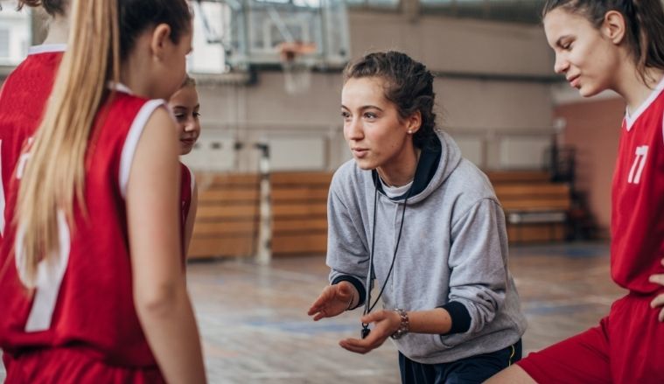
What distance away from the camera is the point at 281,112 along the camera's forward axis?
1509 cm

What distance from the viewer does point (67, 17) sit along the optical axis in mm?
1836

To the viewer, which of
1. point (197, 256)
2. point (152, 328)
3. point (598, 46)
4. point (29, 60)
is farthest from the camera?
point (197, 256)

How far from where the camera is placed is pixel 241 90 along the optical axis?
48.0ft

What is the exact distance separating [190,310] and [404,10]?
14.9m

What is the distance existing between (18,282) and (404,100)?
1261 mm

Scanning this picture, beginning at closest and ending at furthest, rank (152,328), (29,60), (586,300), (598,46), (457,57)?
(152,328) < (29,60) < (598,46) < (586,300) < (457,57)

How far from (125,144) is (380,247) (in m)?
1.24

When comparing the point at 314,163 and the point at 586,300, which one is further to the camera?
the point at 314,163

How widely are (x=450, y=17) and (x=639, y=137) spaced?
14.6 metres

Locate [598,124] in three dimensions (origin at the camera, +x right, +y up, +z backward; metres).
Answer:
(5.02, 1.27, -16.53)

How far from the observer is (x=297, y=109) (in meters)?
15.2

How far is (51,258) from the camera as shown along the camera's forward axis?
5.02ft

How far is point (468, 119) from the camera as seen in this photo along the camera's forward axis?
54.6 ft

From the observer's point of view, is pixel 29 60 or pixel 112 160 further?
pixel 29 60

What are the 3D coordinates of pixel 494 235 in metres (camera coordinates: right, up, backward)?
(0.44, -0.12, -2.38)

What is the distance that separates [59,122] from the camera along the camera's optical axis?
59.7 inches

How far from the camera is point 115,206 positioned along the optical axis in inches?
59.7

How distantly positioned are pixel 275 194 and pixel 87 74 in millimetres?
13285

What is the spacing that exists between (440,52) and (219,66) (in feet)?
14.2

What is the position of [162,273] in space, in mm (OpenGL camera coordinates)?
(-282, -135, -1462)

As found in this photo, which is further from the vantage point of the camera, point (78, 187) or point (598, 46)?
point (598, 46)

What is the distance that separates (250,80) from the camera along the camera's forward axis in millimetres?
14673
